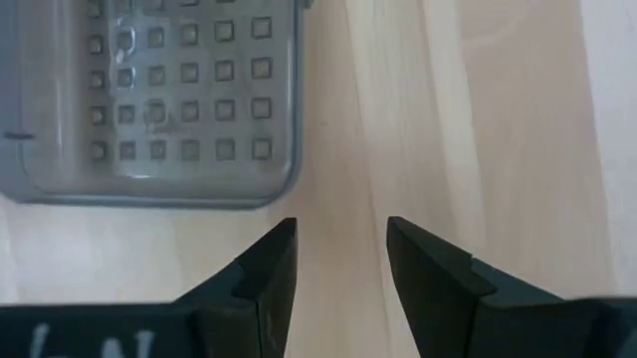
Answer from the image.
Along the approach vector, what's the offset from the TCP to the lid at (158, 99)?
0.057 metres
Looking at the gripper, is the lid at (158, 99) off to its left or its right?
left
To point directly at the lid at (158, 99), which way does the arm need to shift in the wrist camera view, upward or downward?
up
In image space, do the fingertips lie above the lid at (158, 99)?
no
